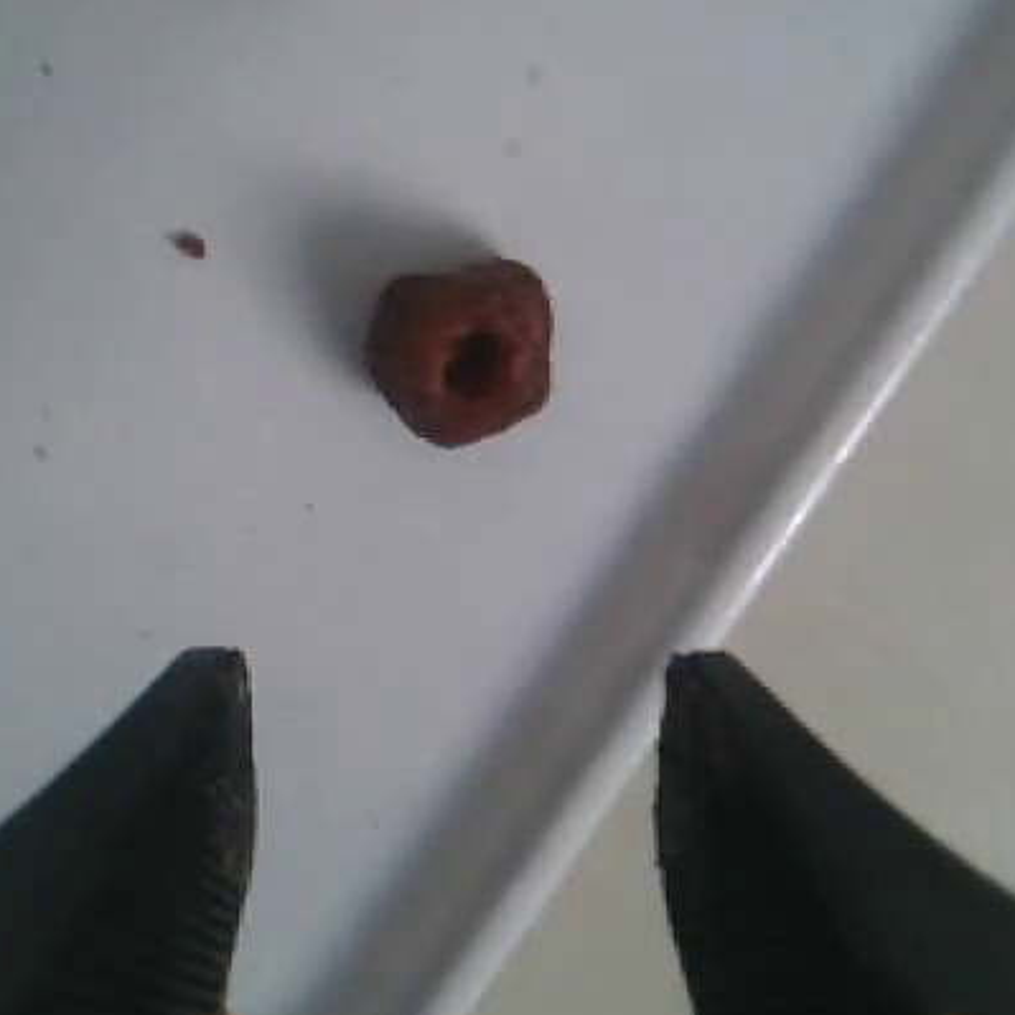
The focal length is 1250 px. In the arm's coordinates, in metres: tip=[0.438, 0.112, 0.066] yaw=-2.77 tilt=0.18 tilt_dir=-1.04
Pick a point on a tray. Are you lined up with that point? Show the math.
Tray: at (746, 80)
Where the gripper would land: (459, 492)
Gap right in the image ≈ 0.044 m
Gap up in the image ≈ 0.067 m
Image right, in the arm's axes = (cos(yaw), sin(yaw)) = (cos(-2.77), sin(-2.77)) = (-0.932, -0.363)
Image up, in the arm's axes = (-sin(yaw), cos(yaw)) = (0.363, -0.932)
Move = gap right × image right + gap up × image up = 0.044 × (-0.932, -0.363) + 0.067 × (0.363, -0.932) = (-0.017, -0.078) m
Target = tip + move = (0.438, 0.112) + (-0.017, -0.078) = (0.421, 0.034) m
Distance to move = √((-0.017)² + (-0.078)²) = 0.080 m
Lined up (within 0.02 m)? 0.080 ≥ 0.02, so no
